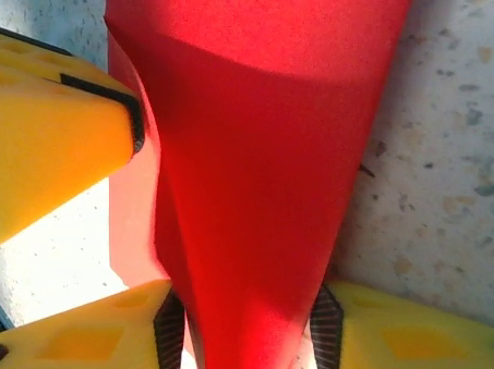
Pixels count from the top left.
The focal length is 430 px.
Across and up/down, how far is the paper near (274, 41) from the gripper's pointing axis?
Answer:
right: 0.005 meters, up: 0.053 meters
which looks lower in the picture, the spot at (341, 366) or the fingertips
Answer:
the spot at (341, 366)
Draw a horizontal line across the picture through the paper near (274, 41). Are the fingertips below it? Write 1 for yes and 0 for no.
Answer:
1
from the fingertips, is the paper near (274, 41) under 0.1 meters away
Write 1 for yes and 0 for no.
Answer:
1
